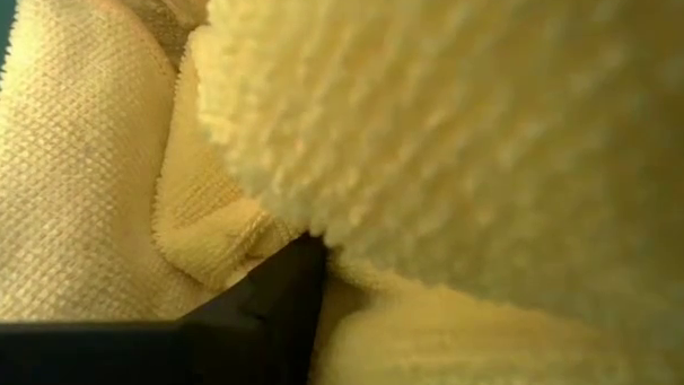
### Range to point x=493, y=145? (Unit: cm)
approx. 5.5 cm

### Depth to point x=80, y=124, please. (Unit: cm)
approx. 9.2 cm

### Is point x=98, y=151 nearer than 4 cm to the camera or not? True or false?
false

### point x=116, y=175 further than 13 cm from cam
True or false?
false

### What depth does the camera see point x=79, y=190 at? (Unit: cm)
approx. 8.9 cm

### What's the z-distance of point x=95, y=233 from the camera? (Unit: cm)
approx. 8.7 cm

